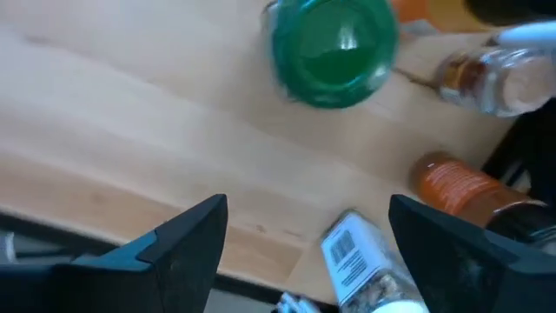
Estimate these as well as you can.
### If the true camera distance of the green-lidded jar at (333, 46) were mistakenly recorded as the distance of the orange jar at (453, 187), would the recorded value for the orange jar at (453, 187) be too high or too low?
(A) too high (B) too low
(B)

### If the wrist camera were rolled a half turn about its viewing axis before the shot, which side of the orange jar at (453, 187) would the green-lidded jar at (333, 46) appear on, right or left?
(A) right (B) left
(A)

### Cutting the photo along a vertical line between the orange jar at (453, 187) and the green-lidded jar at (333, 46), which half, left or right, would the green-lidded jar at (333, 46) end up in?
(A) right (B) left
(B)

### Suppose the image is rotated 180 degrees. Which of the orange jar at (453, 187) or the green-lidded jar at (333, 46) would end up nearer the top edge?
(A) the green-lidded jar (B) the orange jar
(B)

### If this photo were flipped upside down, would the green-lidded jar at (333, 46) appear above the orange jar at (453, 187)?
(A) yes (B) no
(B)

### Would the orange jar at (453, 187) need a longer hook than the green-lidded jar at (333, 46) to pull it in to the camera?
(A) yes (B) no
(A)

